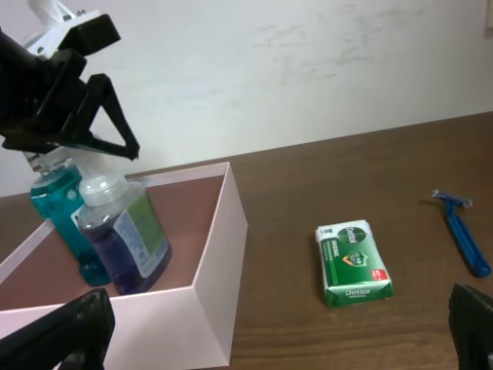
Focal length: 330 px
Quick one: tapping the green Dettol soap bar to move it nearer the bottle seen at (121, 229). left or right side, as seen in the image?
A: right
B: left
-> A
Numbering the items starting from the image's left edge, which gets number 1, the green Dettol soap bar or the bottle seen at (121, 229)?
A: the bottle
B: the green Dettol soap bar
-> A
